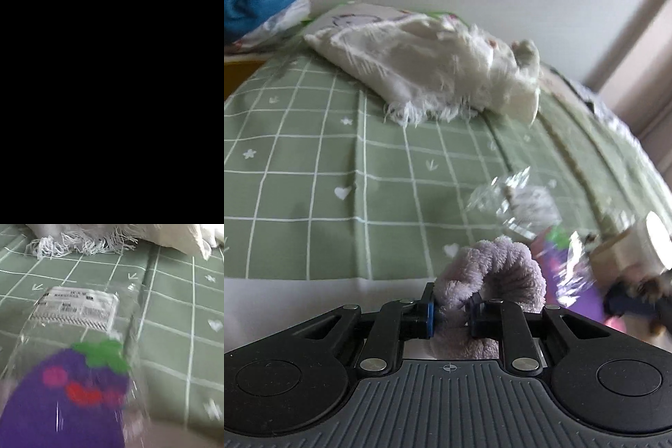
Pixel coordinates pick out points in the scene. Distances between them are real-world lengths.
the point at (43, 369) → the point at (72, 229) length: 10.7 in
farther from lens, the purple eggplant plush at pixel (60, 423) or the green checked bedspread at pixel (198, 312): the green checked bedspread
camera-to-point at (148, 435) distance: 7.3 in
